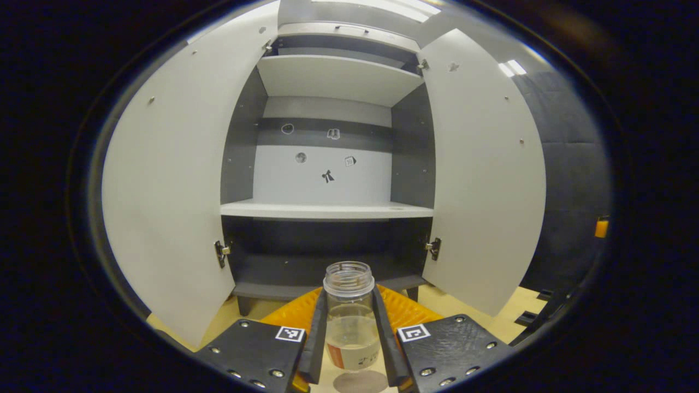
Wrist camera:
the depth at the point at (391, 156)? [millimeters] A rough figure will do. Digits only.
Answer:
664
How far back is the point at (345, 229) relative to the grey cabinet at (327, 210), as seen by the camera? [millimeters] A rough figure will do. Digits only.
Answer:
272
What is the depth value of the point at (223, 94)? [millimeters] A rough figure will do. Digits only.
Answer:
198
